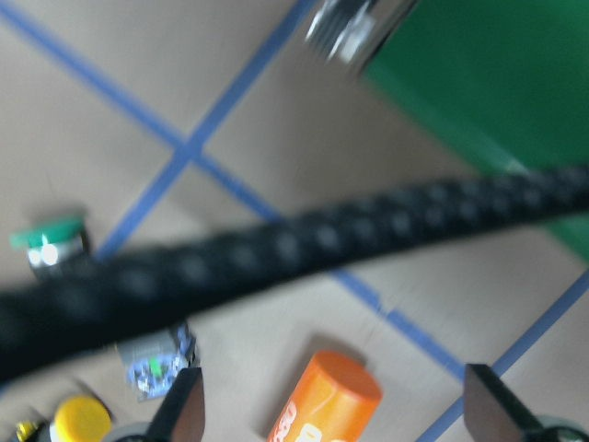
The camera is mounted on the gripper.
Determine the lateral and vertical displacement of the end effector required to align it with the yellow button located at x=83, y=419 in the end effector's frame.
14.5 cm left, then 7.5 cm down
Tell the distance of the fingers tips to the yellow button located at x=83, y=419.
18.7 cm
